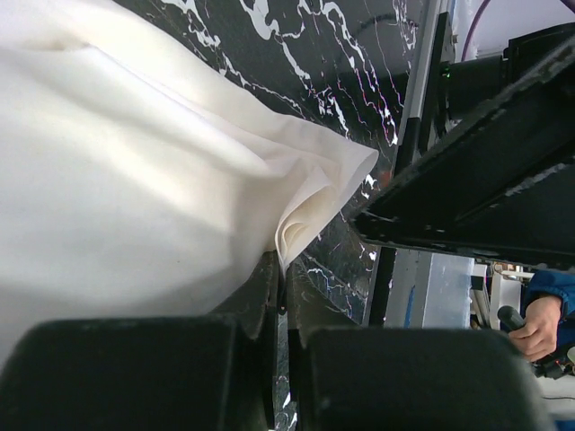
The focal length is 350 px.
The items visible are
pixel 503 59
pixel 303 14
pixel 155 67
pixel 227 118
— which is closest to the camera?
pixel 155 67

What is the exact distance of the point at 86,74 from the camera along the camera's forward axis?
0.277ft

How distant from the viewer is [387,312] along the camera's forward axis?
0.293 metres

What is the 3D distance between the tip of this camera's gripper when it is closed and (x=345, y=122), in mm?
110

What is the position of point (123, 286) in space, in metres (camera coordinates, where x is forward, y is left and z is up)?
(0.100, 0.048, -0.020)

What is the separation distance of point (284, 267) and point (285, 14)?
0.115 m

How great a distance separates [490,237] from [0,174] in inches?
5.23

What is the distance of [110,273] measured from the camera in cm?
9.7

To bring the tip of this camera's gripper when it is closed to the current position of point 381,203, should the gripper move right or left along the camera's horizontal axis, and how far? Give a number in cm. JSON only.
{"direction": "right", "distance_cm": 3.4}

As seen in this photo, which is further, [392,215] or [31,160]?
[392,215]

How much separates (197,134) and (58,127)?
40 mm

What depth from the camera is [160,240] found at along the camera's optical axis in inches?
4.28

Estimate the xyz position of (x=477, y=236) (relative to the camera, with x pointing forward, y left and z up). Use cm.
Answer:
(11.3, -6.1, -0.6)

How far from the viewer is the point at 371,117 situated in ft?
0.824

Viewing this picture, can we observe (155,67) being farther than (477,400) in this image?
Yes

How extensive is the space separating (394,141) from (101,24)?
24.8 centimetres

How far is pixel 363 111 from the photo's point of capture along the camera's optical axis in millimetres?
238

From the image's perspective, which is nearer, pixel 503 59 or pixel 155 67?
pixel 155 67

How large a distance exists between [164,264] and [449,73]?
38.8cm

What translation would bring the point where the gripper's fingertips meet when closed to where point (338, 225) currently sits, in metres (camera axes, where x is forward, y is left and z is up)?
(0.064, -0.032, 0.015)

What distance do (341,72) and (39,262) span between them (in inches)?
7.30

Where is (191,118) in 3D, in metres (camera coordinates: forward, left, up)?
(0.111, 0.031, 0.032)

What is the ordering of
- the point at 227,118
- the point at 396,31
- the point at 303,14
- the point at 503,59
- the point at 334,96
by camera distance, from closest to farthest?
1. the point at 227,118
2. the point at 303,14
3. the point at 334,96
4. the point at 396,31
5. the point at 503,59

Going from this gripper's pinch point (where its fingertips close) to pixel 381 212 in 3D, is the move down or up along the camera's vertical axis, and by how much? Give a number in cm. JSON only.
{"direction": "up", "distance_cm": 2.2}

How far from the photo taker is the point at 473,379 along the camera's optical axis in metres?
0.031

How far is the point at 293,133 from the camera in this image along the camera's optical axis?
6.21 inches

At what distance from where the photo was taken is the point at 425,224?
11.8 centimetres
